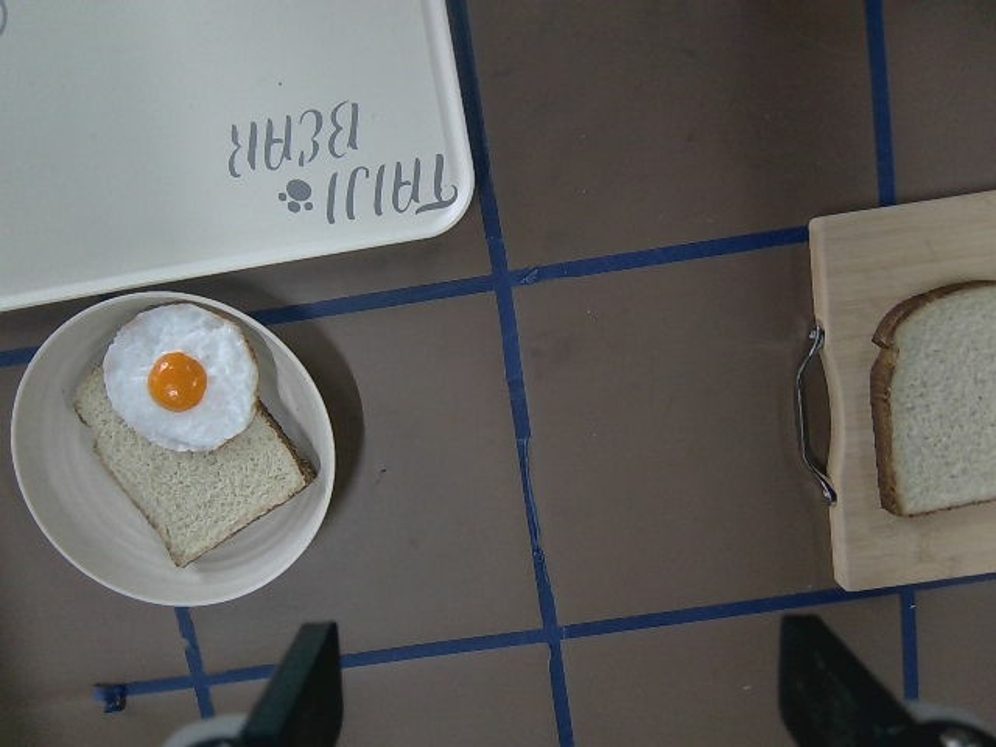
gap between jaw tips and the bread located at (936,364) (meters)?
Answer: It's 0.367m.
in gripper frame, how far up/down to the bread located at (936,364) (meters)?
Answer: Move 0.033m up.
